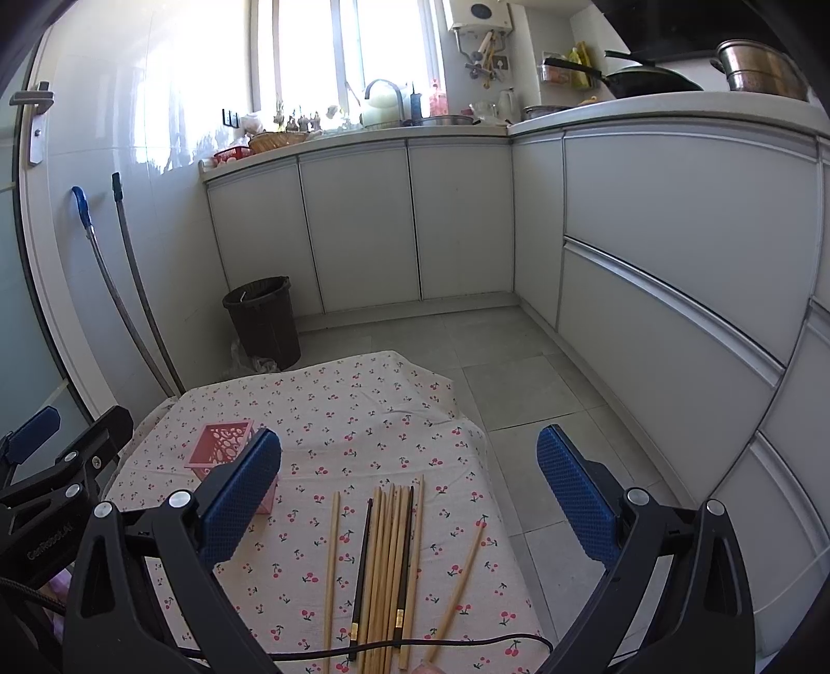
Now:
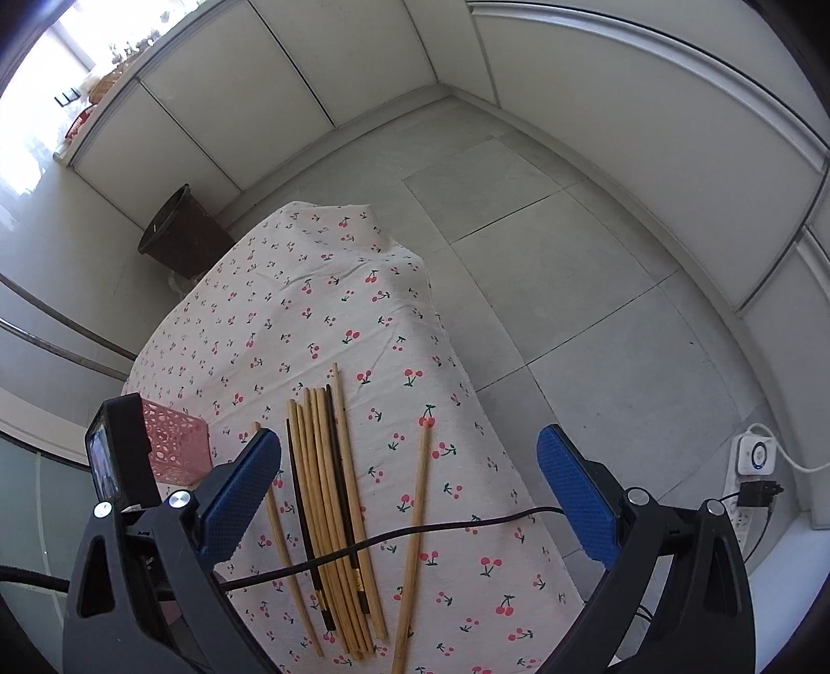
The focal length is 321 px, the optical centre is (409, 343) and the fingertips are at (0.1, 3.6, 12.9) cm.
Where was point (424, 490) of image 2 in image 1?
[471, 565]
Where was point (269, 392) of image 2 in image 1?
[356, 477]
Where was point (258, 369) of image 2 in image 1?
[350, 458]
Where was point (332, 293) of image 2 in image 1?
[425, 431]
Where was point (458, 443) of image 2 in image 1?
[499, 541]
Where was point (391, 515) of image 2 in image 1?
[441, 578]
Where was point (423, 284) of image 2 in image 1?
[483, 449]
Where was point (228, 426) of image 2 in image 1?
[303, 486]
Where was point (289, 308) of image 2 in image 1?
[389, 427]
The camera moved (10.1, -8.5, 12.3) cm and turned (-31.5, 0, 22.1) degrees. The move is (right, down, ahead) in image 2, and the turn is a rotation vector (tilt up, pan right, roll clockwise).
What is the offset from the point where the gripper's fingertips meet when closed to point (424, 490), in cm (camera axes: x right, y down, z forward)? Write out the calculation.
In image 1: (471, 565)
Lens distortion: too large to triangulate
Estimated depth ≈ 21.0 cm
Right of the camera ≈ 1.1 cm
Down from the camera ≈ 10.5 cm
From the fingertips = (right, down, depth) - fingertips = (1.1, 10.5, 21.0) - (0.1, 3.6, 12.9) = (1.0, 6.9, 8.1) cm
Would the fingertips close on that exact spot? no
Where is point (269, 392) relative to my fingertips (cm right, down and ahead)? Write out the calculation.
In image 1: (356, 477)
Lens distortion: too large to triangulate
Estimated depth ≈ 29.9 cm
Right of the camera ≈ -14.1 cm
Down from the camera ≈ 5.0 cm
From the fingertips = (right, down, depth) - fingertips = (-14.1, 5.0, 29.9) - (0.1, 3.6, 12.9) = (-14.2, 1.4, 17.0) cm
Would the fingertips close on that exact spot? no
